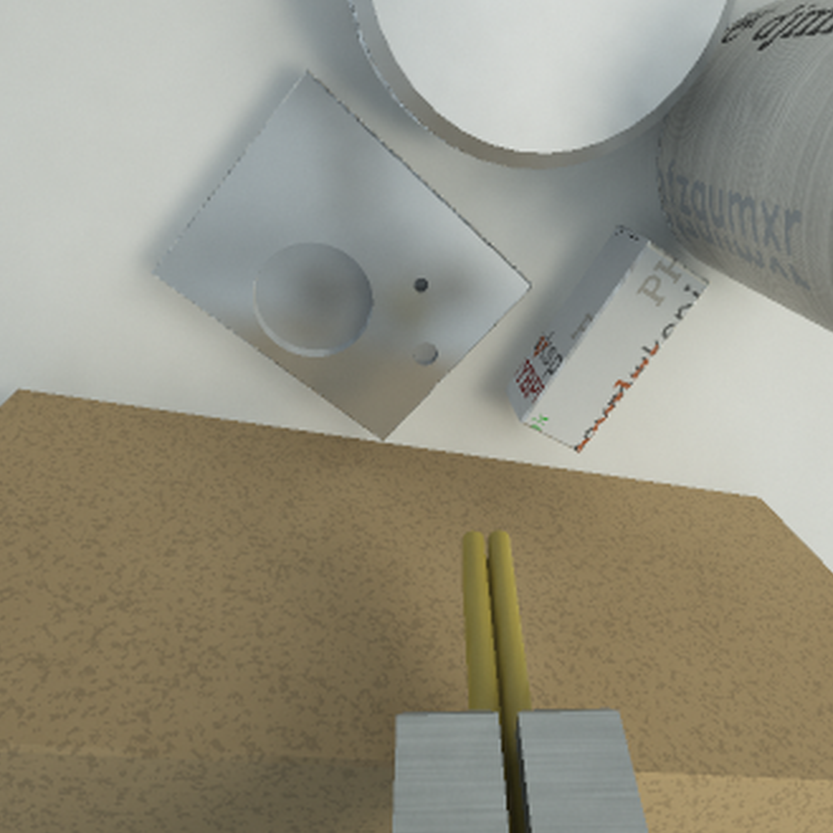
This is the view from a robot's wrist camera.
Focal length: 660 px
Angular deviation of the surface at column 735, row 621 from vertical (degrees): 0
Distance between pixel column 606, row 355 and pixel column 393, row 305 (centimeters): 6
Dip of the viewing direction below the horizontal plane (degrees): 62
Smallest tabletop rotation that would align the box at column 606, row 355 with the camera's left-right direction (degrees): 59
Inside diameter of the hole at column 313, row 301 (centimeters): 3
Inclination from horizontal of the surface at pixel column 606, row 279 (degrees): 89
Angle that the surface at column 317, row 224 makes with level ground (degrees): 0
